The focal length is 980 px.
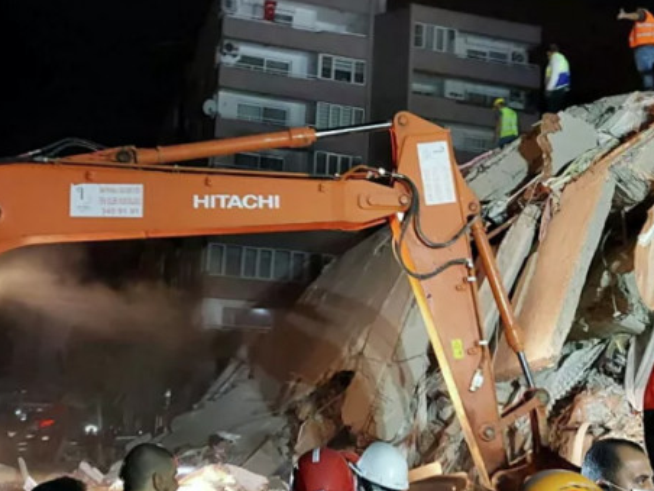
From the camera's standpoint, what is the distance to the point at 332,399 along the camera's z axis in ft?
35.9

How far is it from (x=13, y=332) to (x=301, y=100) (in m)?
12.5

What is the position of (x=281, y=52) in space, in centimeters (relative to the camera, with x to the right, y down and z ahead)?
(-153, -652, 3308)

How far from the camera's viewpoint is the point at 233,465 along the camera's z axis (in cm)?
1061

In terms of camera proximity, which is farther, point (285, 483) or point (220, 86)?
point (220, 86)

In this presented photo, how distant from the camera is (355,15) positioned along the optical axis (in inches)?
1358

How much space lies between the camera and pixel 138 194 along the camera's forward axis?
21.3 ft

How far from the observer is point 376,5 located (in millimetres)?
35043

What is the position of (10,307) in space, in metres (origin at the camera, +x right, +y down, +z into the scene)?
(-7.19, 1.41, 22.75)

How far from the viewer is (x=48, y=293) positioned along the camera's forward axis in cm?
1811

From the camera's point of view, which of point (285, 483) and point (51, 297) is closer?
point (285, 483)

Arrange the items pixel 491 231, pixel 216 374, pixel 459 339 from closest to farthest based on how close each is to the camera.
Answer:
1. pixel 459 339
2. pixel 491 231
3. pixel 216 374

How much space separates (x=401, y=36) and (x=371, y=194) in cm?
2835

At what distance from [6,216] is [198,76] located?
101ft

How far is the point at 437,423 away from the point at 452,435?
0.28 meters

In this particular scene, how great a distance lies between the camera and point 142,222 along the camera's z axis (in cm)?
649

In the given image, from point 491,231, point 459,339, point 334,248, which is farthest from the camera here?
point 334,248

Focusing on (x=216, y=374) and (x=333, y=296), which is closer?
(x=333, y=296)

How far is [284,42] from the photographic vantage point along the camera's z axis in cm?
3294

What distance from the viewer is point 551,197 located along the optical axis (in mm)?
10084

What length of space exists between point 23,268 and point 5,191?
45.4 feet

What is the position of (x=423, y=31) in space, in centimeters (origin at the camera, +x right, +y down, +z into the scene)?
(341, -758, 3426)

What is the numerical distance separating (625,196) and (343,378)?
364cm
